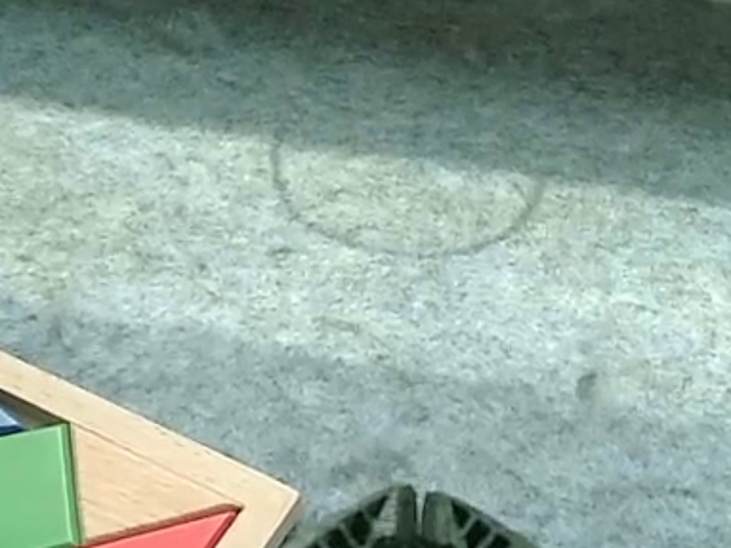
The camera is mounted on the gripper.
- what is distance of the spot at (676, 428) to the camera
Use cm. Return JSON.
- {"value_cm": 22.6}
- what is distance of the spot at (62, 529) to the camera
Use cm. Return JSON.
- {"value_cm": 19.3}
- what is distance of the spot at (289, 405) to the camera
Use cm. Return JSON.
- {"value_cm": 23.0}
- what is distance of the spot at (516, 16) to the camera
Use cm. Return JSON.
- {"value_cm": 38.6}
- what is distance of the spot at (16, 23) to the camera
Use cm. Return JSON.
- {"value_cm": 35.9}
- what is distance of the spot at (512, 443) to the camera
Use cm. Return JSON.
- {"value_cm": 22.2}
